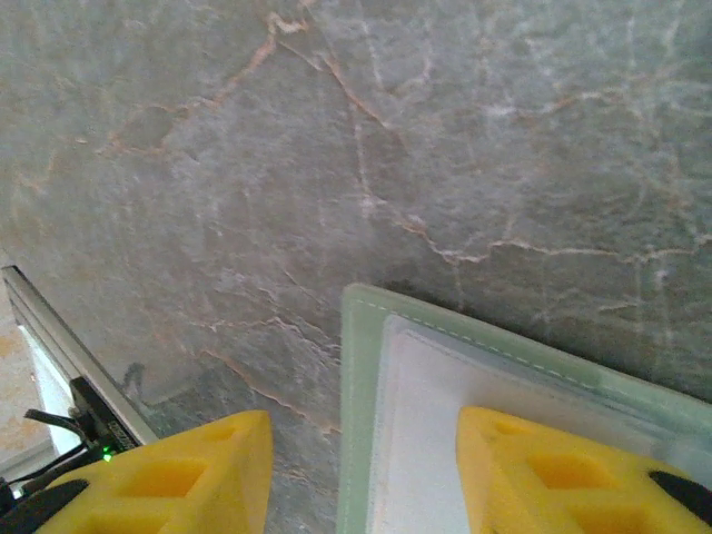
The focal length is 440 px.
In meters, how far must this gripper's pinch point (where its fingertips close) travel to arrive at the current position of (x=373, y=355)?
0.03

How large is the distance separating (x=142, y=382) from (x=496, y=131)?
272mm

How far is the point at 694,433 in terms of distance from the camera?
72 mm

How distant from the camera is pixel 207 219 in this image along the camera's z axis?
0.16m

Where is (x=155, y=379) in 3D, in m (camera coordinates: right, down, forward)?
(-0.123, 0.070, 0.258)

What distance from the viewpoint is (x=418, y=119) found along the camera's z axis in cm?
9.4

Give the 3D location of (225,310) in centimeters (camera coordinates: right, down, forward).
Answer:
(-5.5, 1.9, 17.5)

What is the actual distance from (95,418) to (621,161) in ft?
1.29

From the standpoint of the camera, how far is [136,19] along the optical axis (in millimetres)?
157

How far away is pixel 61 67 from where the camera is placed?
0.21m

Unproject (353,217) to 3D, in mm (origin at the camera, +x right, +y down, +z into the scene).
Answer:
(-2, -12, 115)

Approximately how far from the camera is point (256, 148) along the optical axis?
0.13 meters

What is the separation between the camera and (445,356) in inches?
3.96

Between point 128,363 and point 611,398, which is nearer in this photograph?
point 611,398

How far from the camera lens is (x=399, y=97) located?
0.312 feet

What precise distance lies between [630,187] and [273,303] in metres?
0.11

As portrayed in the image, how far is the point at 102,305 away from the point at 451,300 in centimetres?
26.3

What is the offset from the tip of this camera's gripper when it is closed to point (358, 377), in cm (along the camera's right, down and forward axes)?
(-0.1, -0.3, 3.0)

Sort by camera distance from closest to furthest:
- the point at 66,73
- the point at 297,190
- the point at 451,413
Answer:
the point at 451,413 → the point at 297,190 → the point at 66,73

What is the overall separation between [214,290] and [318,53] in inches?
4.17

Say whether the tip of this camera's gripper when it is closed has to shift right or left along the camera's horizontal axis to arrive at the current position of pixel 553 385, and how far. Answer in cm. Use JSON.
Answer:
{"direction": "right", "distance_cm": 3.8}

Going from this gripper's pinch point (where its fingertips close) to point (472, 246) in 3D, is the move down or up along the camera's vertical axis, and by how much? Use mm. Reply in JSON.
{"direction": "up", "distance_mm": 39}

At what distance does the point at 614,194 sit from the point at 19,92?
1.104ft

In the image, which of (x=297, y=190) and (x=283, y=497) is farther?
(x=283, y=497)

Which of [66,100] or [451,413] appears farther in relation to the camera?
[66,100]

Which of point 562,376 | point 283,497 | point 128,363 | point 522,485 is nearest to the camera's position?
point 522,485

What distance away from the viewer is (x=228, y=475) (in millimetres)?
67
